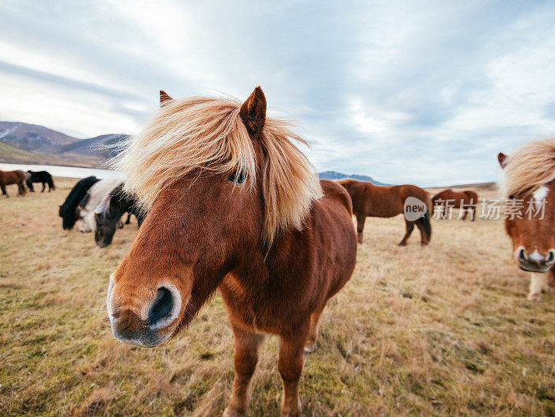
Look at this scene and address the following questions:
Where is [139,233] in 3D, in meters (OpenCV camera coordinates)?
(-0.67, 0.12, 1.03)

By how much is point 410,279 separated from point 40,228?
40.0 feet

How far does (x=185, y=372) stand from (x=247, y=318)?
160cm

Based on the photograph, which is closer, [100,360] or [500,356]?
[100,360]

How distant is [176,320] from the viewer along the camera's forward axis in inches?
38.4

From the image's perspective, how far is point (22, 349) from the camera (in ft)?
8.56

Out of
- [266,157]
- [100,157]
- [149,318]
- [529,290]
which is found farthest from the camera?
[529,290]

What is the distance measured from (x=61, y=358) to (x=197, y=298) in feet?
9.69

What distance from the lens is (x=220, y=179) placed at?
1.19 metres

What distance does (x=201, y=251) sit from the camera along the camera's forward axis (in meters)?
1.04

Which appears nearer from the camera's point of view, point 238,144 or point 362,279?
point 238,144

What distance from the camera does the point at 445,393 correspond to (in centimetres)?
273

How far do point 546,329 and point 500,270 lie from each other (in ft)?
10.3

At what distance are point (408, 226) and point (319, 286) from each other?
8.20 metres

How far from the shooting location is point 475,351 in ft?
11.4

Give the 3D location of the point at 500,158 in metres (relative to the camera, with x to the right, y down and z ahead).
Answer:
(3.55, -0.80, 3.79)

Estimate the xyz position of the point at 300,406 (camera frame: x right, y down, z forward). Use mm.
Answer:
(225, 2024, 2300)

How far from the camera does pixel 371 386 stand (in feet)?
8.87

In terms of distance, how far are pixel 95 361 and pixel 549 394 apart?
5386 mm

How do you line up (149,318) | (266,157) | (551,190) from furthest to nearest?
1. (551,190)
2. (266,157)
3. (149,318)

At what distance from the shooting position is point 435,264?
6818mm

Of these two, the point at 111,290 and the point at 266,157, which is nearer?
the point at 111,290

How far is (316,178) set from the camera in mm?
1849
